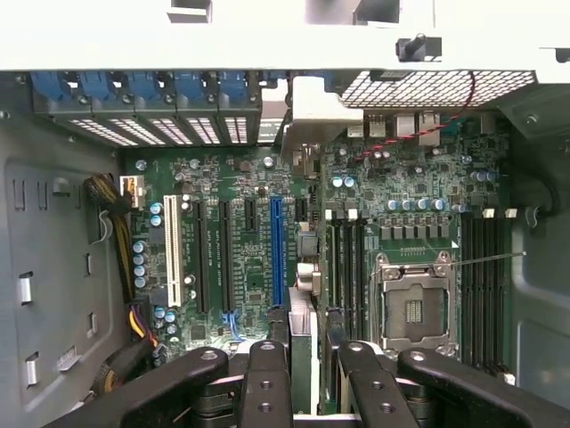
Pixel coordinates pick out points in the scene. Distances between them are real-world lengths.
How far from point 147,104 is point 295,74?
7.3cm

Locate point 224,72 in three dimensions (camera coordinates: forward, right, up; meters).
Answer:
(0.159, -0.027, 0.066)

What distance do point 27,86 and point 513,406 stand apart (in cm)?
21.8

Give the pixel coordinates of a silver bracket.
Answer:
(313, 112)

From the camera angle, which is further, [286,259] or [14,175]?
[286,259]

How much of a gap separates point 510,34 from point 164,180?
0.236m

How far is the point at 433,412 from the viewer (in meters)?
0.096

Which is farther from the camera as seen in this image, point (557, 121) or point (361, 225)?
point (361, 225)

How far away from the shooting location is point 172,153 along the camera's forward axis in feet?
0.910

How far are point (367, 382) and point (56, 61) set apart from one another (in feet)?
0.488

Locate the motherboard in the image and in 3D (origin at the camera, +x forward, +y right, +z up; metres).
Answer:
(241, 187), at (0.283, -0.034, 0.025)

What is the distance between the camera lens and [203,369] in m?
0.094

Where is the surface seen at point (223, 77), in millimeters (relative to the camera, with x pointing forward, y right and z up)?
(159, -28, 64)

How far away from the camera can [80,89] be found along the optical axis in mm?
164

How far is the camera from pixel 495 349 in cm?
30.6

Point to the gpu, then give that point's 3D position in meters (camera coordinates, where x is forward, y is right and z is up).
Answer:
(303,357), at (0.126, 0.007, -0.050)

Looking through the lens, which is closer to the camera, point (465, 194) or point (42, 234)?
point (42, 234)

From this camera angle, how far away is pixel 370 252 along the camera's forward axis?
0.295 meters

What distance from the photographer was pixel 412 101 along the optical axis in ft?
0.785

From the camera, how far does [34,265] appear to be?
0.166m
